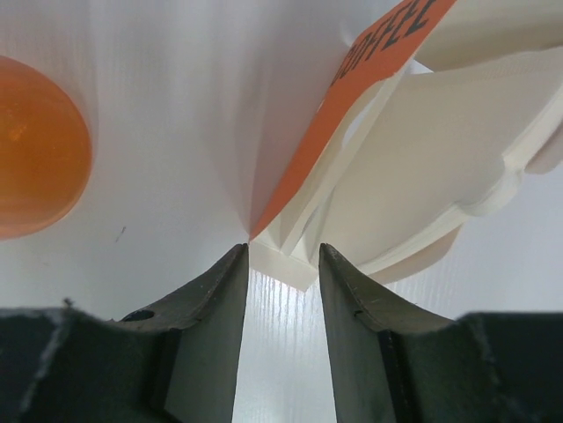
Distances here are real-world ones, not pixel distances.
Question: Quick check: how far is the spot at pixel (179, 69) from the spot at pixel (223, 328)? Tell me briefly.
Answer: About 0.150 m.

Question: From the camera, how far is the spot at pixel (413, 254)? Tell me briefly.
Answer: The spot at pixel (413, 254) sits about 0.137 m away.

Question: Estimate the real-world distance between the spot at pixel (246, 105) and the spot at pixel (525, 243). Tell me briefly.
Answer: My estimate is 0.225 m.

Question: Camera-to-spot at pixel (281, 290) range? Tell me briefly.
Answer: 0.220 m or so.

